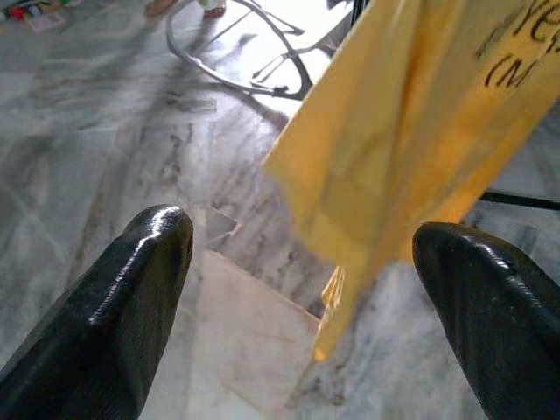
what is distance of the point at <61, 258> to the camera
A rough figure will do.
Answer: 32 in.
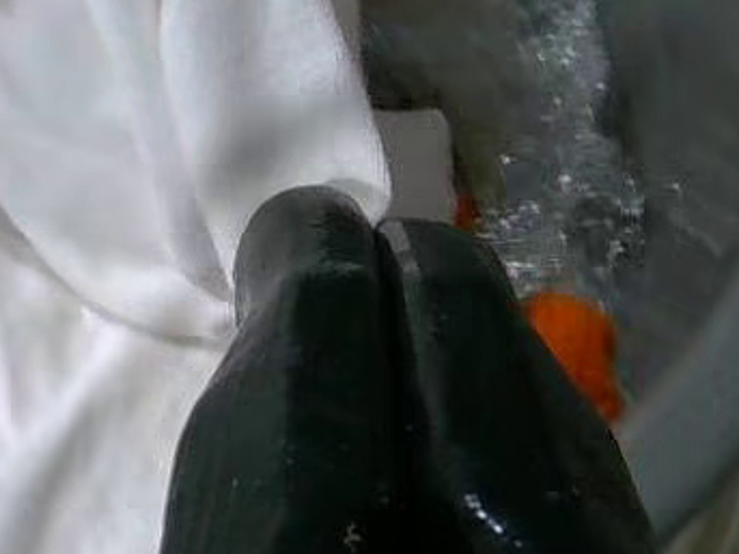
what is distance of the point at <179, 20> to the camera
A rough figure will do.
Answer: 4 in.
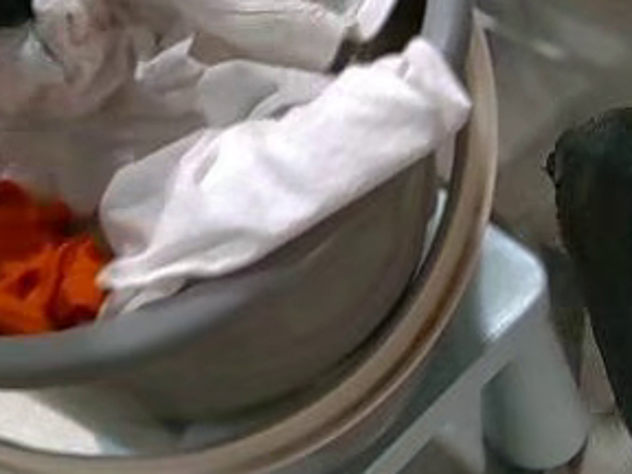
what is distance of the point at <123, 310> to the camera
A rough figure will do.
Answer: 12 in.
